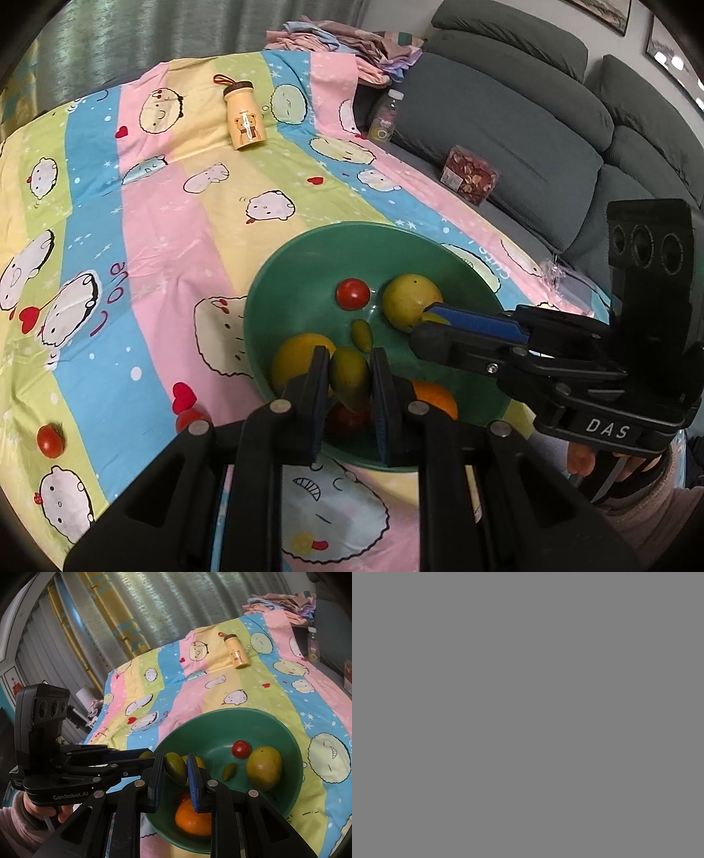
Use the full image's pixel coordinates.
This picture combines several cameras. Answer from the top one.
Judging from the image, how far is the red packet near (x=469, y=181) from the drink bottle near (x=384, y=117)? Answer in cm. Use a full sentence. Measured in 3D, the distance from the red packet near (x=469, y=181) to the drink bottle near (x=384, y=117) is 28.5 cm.
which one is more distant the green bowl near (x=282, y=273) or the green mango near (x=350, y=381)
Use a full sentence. As for the green bowl near (x=282, y=273) and the green mango near (x=350, y=381), the farther away is the green bowl.
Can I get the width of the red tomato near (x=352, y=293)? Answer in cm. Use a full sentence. The estimated width of the red tomato near (x=352, y=293) is 3.4 cm.
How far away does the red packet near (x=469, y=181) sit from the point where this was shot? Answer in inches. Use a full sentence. The distance between the lens and the red packet near (x=469, y=181) is 21.2 in.
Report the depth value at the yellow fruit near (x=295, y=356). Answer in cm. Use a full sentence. The camera is separated from the yellow fruit near (x=295, y=356) by 17.7 cm.
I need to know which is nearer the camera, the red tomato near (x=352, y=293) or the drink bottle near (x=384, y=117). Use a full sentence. Between the red tomato near (x=352, y=293) and the drink bottle near (x=384, y=117), the one more in the foreground is the red tomato.
